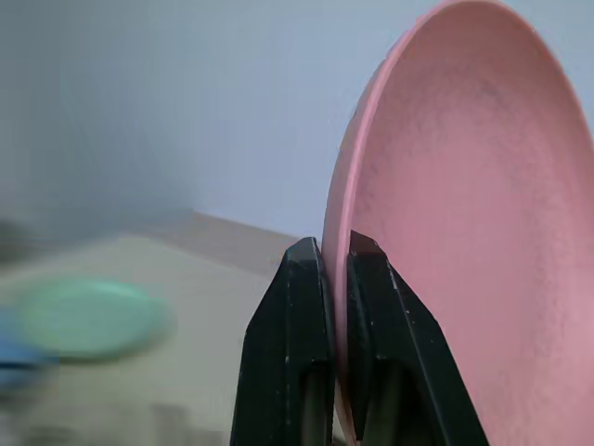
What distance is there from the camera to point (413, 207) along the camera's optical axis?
0.12 m

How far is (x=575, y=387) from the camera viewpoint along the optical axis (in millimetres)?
165

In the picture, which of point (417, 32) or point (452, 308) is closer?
point (417, 32)

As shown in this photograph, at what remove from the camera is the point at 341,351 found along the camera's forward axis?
69 millimetres

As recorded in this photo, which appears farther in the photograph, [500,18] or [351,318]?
[500,18]

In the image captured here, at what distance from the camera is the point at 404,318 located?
63 mm

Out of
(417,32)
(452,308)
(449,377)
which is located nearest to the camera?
(449,377)

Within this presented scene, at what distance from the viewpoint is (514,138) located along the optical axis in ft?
0.55

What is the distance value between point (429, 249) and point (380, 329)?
0.08m

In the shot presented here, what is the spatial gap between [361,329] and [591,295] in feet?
0.61

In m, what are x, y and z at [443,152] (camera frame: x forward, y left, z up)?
(0.137, -0.057, 0.026)

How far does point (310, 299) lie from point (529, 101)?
15.9 centimetres

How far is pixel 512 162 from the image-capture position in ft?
0.55

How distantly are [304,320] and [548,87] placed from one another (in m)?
0.17

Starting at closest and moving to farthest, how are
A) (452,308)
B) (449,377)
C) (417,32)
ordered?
(449,377) < (417,32) < (452,308)

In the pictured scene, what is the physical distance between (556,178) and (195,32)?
0.83m

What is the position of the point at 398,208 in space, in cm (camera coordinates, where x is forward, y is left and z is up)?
(12.0, -3.5, 0.4)

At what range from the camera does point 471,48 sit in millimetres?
133

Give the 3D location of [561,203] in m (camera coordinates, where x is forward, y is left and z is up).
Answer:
(0.185, -0.138, 0.010)

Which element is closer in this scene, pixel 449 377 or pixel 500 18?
pixel 449 377

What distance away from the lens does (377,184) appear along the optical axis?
112 mm

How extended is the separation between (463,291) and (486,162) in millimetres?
58

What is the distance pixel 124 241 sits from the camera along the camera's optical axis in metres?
0.81
